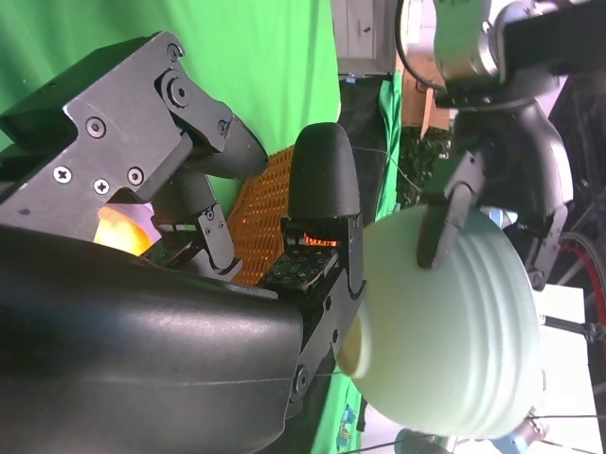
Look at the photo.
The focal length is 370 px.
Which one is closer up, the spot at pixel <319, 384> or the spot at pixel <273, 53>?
The spot at pixel <273, 53>.
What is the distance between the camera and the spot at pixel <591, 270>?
3.923 meters.
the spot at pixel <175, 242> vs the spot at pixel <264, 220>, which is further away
The spot at pixel <264, 220>.
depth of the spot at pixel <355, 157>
1.138 meters.
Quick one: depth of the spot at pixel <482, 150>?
0.245 meters.
